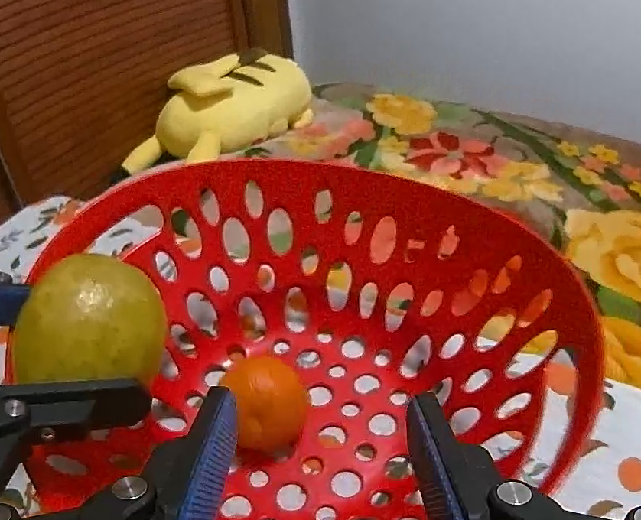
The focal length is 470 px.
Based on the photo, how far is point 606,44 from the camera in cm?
146.3

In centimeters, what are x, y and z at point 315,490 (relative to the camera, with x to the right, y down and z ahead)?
(-0.2, 11.1, 20.8)

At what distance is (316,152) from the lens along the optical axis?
3.453 feet

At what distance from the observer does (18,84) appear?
2.293ft

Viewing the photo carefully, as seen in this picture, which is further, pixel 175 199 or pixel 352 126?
pixel 352 126

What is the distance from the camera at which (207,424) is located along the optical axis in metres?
0.100

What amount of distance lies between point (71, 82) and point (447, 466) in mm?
970

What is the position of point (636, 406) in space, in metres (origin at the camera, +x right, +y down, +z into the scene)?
(0.189, 0.085, 0.225)

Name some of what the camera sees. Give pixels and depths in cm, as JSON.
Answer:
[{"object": "pear", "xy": [90, 318], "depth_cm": 14.5}]

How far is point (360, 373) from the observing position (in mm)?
264

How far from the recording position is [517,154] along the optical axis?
102.9cm

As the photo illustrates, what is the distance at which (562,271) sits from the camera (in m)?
0.180

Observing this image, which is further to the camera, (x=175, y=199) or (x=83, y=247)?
(x=175, y=199)

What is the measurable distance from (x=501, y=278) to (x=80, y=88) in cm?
90.4

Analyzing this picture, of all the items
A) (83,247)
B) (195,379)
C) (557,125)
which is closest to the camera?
(83,247)

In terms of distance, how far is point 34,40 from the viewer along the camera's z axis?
69.1 centimetres

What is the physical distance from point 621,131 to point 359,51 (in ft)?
4.072

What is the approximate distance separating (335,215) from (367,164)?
0.797 metres
